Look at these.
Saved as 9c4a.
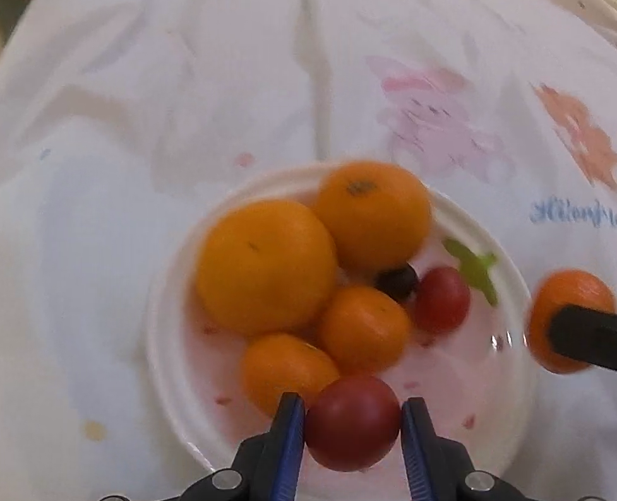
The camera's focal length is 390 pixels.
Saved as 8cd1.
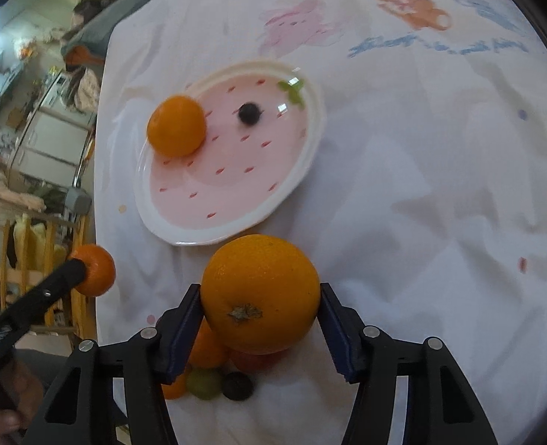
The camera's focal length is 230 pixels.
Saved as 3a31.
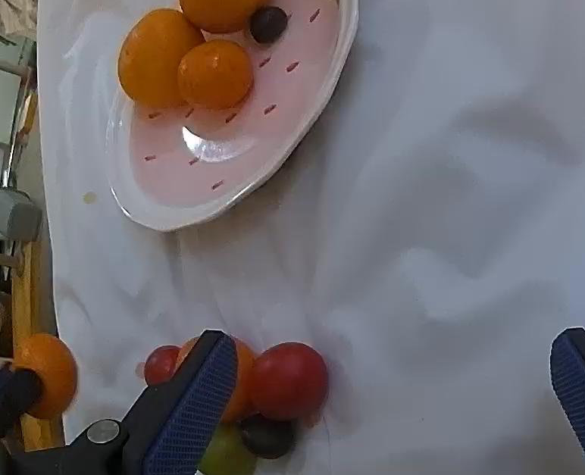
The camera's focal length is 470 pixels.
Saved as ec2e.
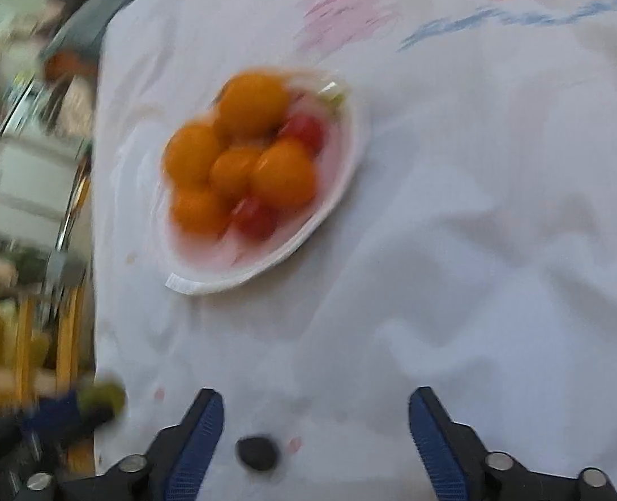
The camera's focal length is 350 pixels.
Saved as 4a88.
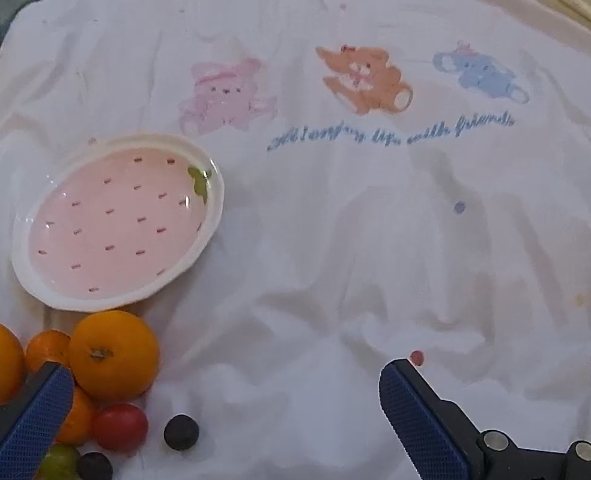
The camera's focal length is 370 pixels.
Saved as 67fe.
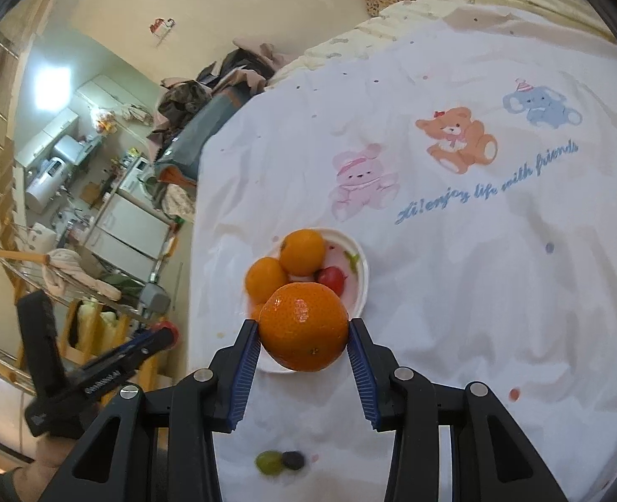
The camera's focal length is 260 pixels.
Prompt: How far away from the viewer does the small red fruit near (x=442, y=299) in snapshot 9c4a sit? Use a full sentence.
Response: The depth of the small red fruit near (x=442, y=299) in snapshot 9c4a is 0.188 meters.

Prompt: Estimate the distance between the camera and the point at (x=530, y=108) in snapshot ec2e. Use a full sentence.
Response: The point at (x=530, y=108) in snapshot ec2e lies at roughly 0.155 meters from the camera.

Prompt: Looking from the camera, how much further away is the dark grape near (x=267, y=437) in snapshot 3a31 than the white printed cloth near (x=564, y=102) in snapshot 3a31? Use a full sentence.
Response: The offset in depth of the dark grape near (x=267, y=437) in snapshot 3a31 relative to the white printed cloth near (x=564, y=102) in snapshot 3a31 is 0.053 meters.

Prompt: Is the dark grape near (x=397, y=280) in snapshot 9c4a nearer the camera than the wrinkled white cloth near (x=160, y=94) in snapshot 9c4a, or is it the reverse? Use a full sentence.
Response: Of the dark grape near (x=397, y=280) in snapshot 9c4a and the wrinkled white cloth near (x=160, y=94) in snapshot 9c4a, the one in front from the camera's view is the dark grape.

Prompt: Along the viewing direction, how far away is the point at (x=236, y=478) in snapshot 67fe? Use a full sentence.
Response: From the lens, the point at (x=236, y=478) in snapshot 67fe is about 0.210 meters away.

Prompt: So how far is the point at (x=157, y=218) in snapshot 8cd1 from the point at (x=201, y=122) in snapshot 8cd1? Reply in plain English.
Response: Straight-line distance, the point at (x=157, y=218) in snapshot 8cd1 to the point at (x=201, y=122) in snapshot 8cd1: 0.098 meters.

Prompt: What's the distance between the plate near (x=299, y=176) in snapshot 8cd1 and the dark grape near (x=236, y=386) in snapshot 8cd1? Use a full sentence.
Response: The 3D distance between the plate near (x=299, y=176) in snapshot 8cd1 and the dark grape near (x=236, y=386) in snapshot 8cd1 comes to 0.151 meters.

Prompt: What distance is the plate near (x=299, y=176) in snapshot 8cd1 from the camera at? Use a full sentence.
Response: The range from the camera to the plate near (x=299, y=176) in snapshot 8cd1 is 0.142 meters.

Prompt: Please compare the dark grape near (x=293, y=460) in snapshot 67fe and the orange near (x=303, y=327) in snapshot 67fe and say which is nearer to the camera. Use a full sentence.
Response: Of the orange near (x=303, y=327) in snapshot 67fe and the dark grape near (x=293, y=460) in snapshot 67fe, the one nearer the lens is the orange.

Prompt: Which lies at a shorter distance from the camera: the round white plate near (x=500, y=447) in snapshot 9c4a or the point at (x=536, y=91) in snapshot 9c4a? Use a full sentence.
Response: Comparing how far the round white plate near (x=500, y=447) in snapshot 9c4a and the point at (x=536, y=91) in snapshot 9c4a are from the camera, the nearer is the round white plate near (x=500, y=447) in snapshot 9c4a.

